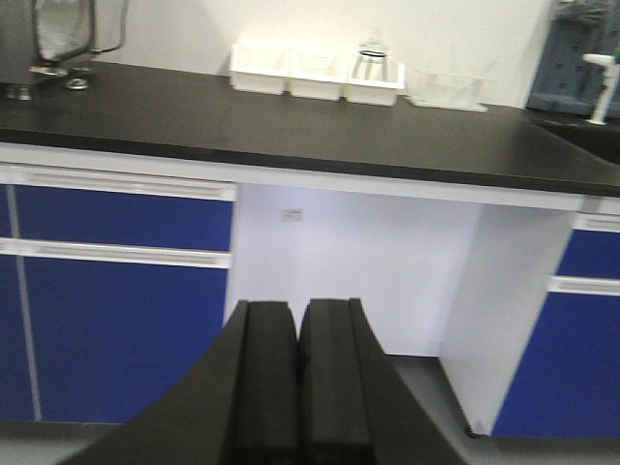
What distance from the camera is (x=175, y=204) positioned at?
2.911 ft

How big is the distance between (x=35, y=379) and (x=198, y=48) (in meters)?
0.981

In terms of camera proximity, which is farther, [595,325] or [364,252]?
[364,252]

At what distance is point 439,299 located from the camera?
145.7cm

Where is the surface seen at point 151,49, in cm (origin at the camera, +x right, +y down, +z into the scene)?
(-43.8, -48.7, 143.9)

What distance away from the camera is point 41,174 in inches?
33.50

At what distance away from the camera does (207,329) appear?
3.289 feet

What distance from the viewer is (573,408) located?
1.165 m

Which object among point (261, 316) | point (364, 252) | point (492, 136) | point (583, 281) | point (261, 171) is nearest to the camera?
point (261, 316)

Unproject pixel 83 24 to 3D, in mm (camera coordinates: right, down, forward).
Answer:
(-554, -487, 1247)

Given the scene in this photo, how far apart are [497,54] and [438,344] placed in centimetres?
93.6

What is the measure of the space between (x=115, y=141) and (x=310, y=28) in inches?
33.03

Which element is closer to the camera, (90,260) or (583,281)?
(90,260)

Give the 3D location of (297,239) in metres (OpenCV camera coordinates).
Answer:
(-0.001, 0.076, 1.340)

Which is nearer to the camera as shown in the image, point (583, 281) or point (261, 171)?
point (261, 171)

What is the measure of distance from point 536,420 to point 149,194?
3.456 ft

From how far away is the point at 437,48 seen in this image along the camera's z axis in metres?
1.497

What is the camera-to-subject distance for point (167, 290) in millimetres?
956

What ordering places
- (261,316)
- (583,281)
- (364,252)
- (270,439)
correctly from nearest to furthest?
1. (270,439)
2. (261,316)
3. (583,281)
4. (364,252)

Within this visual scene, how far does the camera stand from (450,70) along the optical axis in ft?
5.003

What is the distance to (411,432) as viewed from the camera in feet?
0.233

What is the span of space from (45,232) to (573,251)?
103.0cm

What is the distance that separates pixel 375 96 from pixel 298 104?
23.8 centimetres
